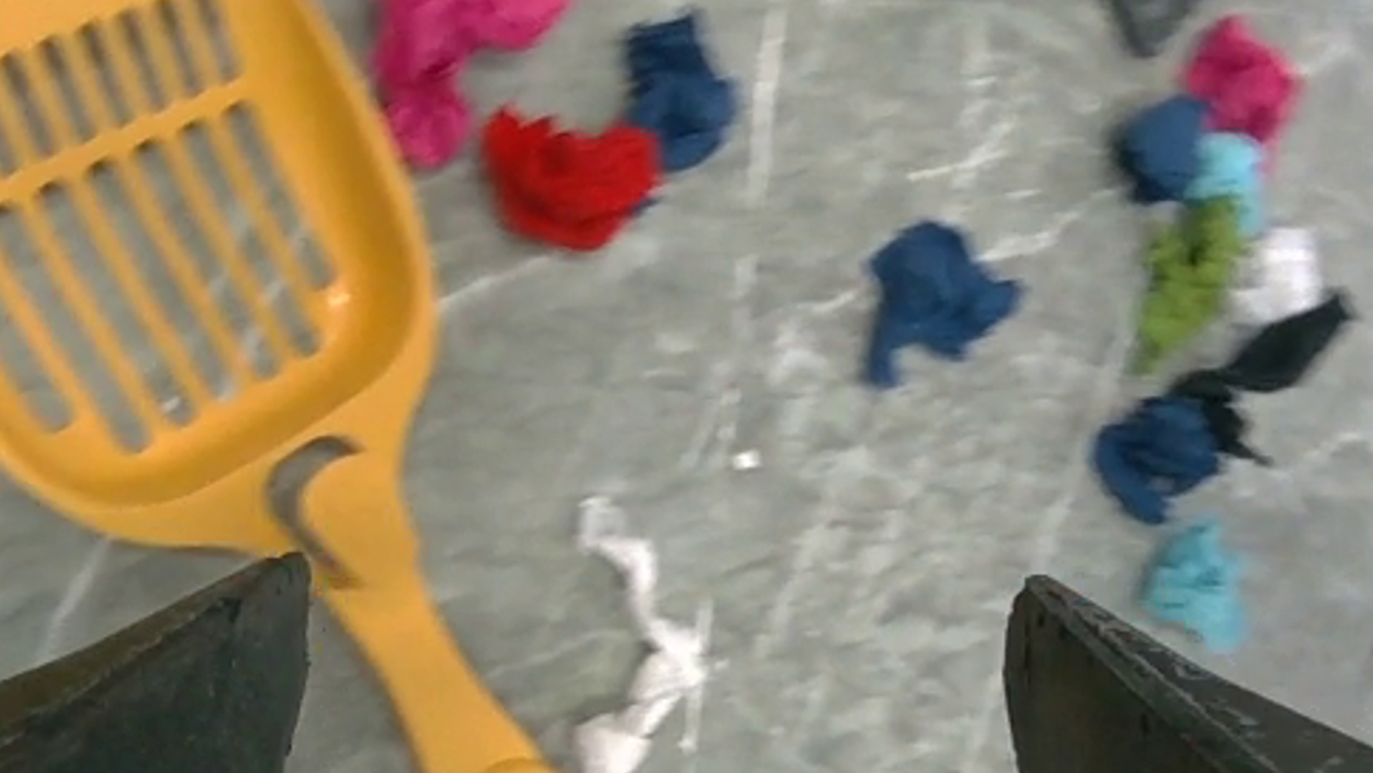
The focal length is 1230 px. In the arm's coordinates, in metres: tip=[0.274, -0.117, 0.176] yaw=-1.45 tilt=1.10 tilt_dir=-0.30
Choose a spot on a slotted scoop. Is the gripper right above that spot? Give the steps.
Slotted scoop: at (94, 154)
Going straight down, the gripper lands at: (229, 552)
Offset right in the picture ~ -0.034 m
Offset up in the picture ~ 0.084 m
Picture right, in the arm's axes = (cos(yaw), sin(yaw)) = (cos(-1.45), sin(-1.45)) = (0.121, -0.993)
Picture up, in the arm's axes = (-sin(yaw), cos(yaw)) = (0.993, 0.121)
Move = offset right * picture right + offset up * picture up = -0.034 * (0.121, -0.993) + 0.084 * (0.993, 0.121) = (0.079, 0.044) m
Goal = tip + move = (0.274, -0.117) + (0.079, 0.044) = (0.353, -0.073) m
Length of the move = sqrt(0.079**2 + 0.044**2) = 0.090 m
Lined up (within 0.02 m)? 0.090 >= 0.02, so no
